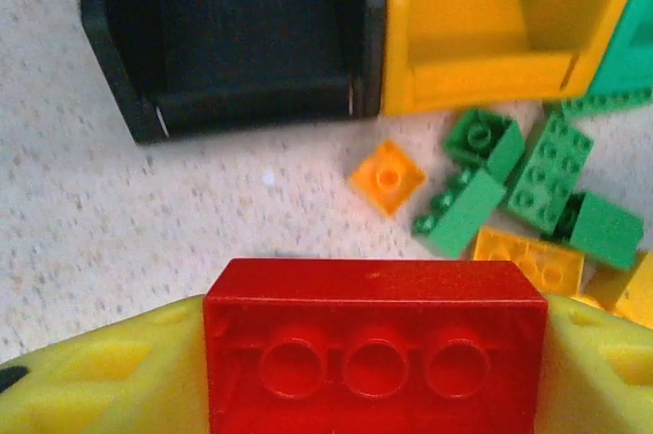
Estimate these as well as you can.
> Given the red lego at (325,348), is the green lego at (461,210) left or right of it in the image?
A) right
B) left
A)
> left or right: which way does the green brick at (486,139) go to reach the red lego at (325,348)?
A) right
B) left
B)
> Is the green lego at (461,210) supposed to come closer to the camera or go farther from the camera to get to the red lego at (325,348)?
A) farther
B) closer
B)
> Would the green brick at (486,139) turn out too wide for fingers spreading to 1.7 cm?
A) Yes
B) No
A)
